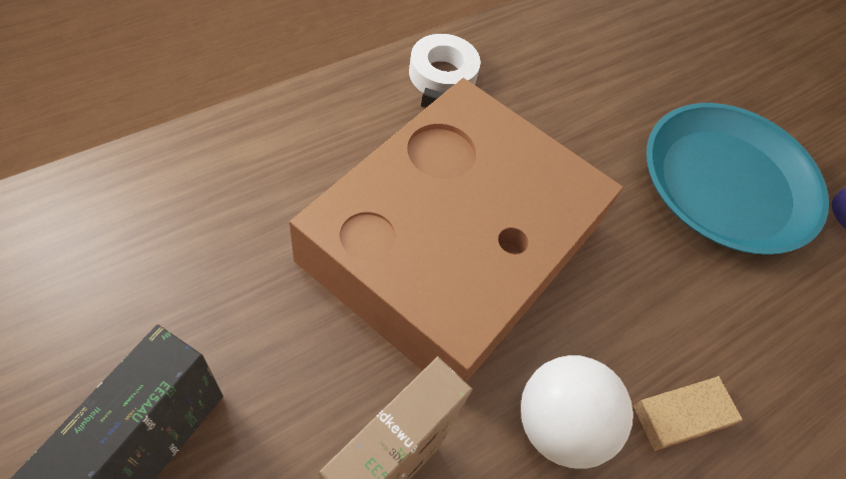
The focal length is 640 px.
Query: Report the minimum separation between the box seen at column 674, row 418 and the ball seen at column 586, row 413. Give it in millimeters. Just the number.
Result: 24
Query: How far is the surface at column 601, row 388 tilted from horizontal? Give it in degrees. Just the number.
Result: 11
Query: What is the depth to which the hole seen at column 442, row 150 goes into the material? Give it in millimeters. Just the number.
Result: 6
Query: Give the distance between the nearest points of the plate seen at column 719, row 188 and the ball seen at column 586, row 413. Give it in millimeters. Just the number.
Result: 156
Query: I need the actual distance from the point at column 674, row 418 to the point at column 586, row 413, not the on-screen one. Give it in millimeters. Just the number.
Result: 94
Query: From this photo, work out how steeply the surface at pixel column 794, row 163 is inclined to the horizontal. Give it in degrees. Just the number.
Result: 40
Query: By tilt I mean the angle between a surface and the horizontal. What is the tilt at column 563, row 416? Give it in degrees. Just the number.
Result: 38
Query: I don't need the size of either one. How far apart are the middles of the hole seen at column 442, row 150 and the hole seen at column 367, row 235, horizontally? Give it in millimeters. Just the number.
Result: 90
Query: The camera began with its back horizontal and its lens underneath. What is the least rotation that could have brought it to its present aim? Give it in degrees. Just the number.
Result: 31
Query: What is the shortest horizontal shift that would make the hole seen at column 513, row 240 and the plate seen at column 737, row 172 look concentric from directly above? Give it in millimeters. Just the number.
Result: 226
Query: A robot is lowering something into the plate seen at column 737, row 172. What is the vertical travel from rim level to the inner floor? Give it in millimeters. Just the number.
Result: 14
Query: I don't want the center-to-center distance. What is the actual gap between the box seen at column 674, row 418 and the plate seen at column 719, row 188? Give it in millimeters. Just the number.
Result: 105
